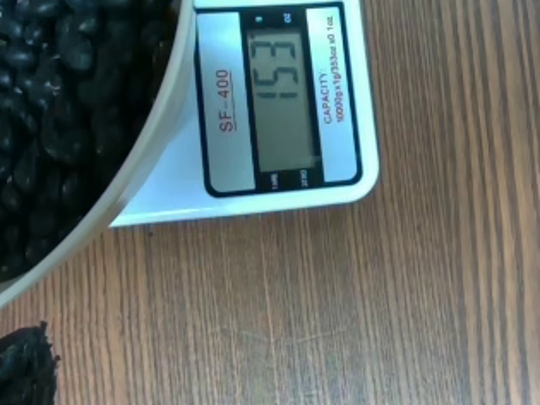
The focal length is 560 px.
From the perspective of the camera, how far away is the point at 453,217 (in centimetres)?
21.4

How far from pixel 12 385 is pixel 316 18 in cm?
15.8

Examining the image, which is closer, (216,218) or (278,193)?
(278,193)

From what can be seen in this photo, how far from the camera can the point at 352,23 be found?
203 millimetres

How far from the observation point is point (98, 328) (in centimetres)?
22.2

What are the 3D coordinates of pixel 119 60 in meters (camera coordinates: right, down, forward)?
(-0.044, -0.042, 0.167)

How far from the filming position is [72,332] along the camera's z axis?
22.3 centimetres

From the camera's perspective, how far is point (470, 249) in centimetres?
21.4

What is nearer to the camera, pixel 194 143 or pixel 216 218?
pixel 194 143

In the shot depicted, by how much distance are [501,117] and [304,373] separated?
127 mm

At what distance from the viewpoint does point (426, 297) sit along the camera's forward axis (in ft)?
0.703

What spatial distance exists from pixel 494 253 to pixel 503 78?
0.231ft

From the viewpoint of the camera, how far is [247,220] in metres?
0.219

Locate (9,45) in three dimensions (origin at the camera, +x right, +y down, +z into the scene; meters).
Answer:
(-0.078, -0.047, 0.172)

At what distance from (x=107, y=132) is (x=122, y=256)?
68 millimetres

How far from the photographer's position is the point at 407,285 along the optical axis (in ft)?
0.705

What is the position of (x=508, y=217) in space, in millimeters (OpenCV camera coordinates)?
(94, 6, 213)

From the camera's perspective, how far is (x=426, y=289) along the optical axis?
214 mm

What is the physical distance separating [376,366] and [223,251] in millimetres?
73

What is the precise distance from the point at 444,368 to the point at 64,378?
14.5 centimetres
